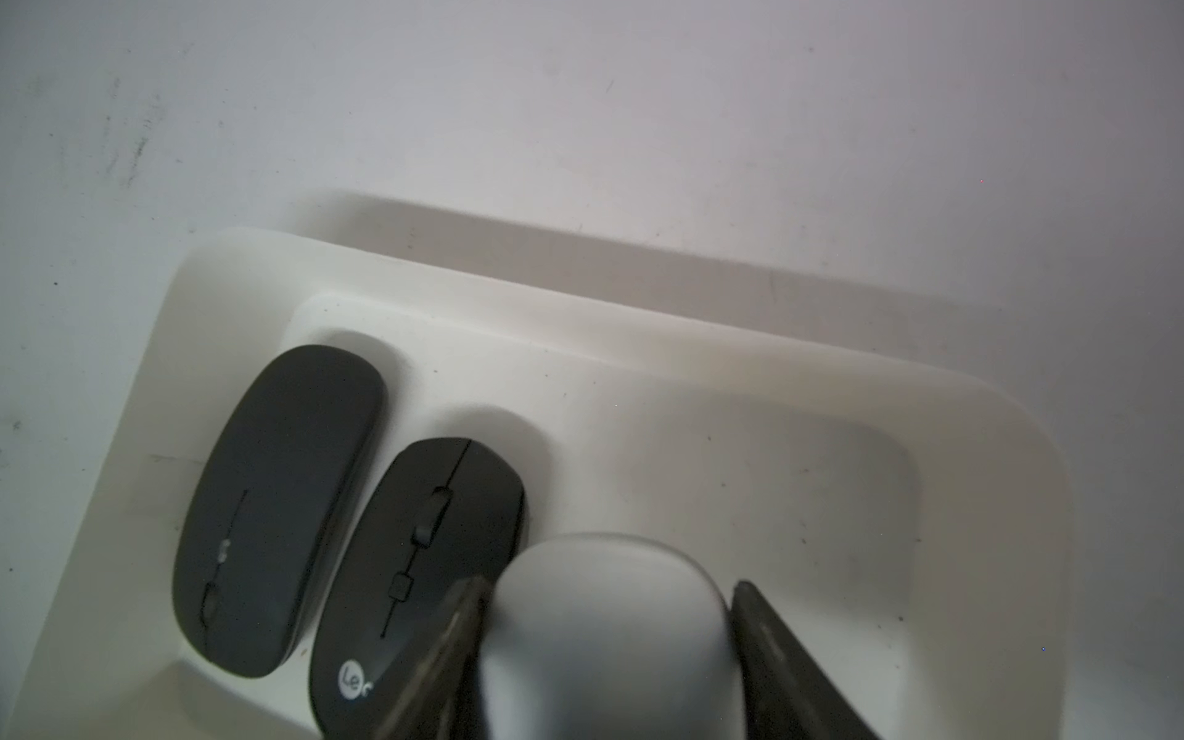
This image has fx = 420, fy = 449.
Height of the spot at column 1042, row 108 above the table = 0.0 centimeters
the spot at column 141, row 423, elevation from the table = 3.0 centimeters
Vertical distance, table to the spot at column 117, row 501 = 2.7 centimeters
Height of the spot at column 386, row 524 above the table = 2.7 centimeters
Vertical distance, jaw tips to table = 5.0 centimeters
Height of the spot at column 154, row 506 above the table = 1.6 centimeters
